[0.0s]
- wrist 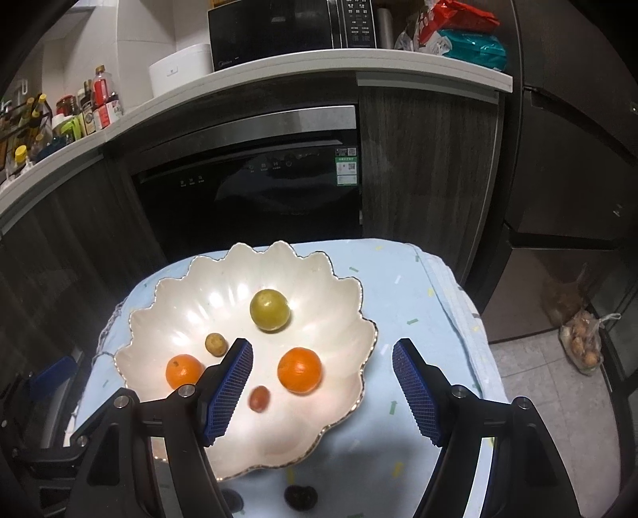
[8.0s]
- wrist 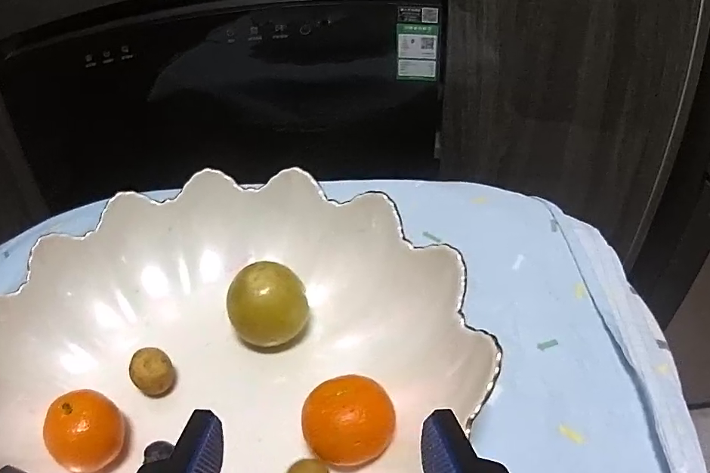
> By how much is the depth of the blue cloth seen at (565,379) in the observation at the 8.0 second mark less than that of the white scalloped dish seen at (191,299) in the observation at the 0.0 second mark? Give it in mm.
57
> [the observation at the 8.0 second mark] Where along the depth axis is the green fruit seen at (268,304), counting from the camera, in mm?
249
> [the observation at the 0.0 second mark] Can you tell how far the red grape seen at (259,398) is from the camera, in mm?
218
